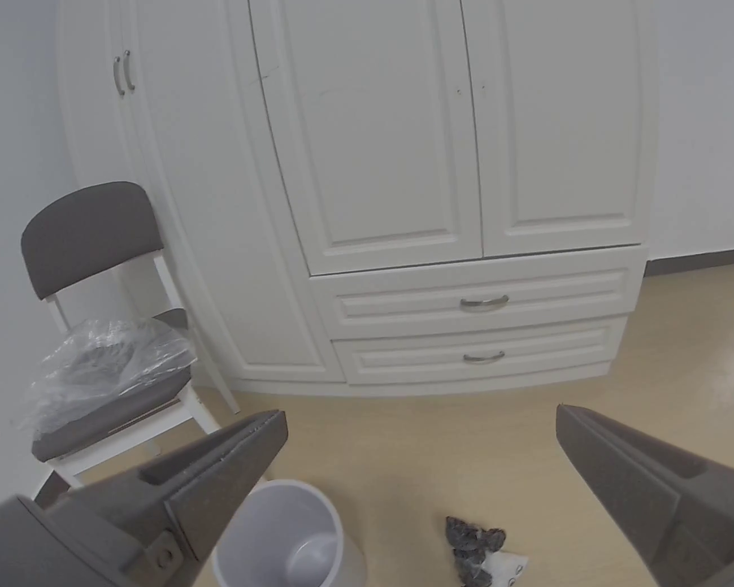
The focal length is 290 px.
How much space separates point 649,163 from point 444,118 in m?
0.445

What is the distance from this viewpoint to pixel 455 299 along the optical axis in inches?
25.08

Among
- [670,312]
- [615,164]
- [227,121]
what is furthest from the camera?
[670,312]

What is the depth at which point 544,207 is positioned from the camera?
0.502 meters

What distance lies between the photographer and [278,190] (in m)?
0.603

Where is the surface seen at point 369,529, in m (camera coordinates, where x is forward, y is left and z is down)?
(0.566, 0.013, 0.528)

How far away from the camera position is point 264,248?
68.7 cm

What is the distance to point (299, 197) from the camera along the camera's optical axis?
0.602 meters

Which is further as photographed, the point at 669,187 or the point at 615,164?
the point at 669,187

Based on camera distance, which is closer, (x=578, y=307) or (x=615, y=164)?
(x=615, y=164)

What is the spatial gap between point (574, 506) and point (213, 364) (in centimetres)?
104.4

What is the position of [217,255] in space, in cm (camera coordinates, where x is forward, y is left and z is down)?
(72.9, 38.9, -9.2)

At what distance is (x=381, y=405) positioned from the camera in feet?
2.866

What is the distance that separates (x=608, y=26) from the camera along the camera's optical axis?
283 millimetres

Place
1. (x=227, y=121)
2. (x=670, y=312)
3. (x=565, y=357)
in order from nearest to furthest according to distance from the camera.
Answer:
(x=227, y=121), (x=565, y=357), (x=670, y=312)

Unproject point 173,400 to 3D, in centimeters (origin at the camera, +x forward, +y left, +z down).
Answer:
(49.5, 36.5, 20.3)

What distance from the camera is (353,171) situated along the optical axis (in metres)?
0.550

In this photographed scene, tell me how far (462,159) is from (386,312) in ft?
1.248

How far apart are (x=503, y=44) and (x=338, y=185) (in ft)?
1.353

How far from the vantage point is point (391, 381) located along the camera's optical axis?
838 millimetres

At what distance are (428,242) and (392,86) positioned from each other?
1.031ft

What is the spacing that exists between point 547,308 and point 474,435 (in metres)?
0.382
